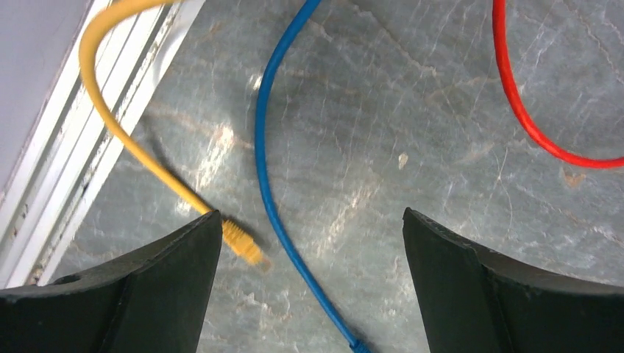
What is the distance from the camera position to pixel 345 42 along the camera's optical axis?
0.181m

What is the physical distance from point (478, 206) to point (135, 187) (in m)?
0.232

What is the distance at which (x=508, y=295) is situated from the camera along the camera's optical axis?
0.225 ft

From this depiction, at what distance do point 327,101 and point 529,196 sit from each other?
0.159m

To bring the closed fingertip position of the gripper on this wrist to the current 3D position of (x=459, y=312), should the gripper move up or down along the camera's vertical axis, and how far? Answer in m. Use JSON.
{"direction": "down", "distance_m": 0.021}

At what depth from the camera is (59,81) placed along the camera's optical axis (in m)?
0.178

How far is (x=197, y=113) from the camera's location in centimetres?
18.9

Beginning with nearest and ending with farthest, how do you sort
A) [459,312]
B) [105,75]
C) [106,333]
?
[106,333] → [459,312] → [105,75]

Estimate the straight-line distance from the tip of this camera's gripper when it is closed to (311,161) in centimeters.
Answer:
6.2

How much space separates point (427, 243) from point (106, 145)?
19.0 centimetres

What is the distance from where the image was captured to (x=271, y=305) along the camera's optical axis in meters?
0.241

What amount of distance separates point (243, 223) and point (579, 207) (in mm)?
242

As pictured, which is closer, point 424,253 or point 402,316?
point 424,253

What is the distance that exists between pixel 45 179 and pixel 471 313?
0.242 m

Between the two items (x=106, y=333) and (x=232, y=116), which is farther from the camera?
(x=232, y=116)

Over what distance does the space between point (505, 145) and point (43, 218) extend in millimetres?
308

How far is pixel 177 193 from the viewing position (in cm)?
20.1

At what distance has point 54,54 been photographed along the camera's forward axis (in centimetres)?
17.3

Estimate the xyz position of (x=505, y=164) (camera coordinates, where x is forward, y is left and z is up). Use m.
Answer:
(0.214, -0.128, 0.009)

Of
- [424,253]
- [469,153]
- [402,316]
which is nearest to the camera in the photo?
[424,253]

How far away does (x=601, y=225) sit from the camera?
0.779 ft

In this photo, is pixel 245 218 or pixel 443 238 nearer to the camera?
pixel 443 238

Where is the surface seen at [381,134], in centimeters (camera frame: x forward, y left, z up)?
(20.1, -4.1, 2.7)

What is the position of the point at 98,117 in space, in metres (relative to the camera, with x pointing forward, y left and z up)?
(0.186, 0.129, 0.036)

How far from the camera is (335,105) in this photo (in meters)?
0.193

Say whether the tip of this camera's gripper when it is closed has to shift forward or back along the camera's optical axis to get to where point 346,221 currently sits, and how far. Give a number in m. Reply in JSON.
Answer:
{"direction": "forward", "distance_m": 0.072}

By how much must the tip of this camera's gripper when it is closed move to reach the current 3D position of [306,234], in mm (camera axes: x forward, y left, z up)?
(73, 5, -21)
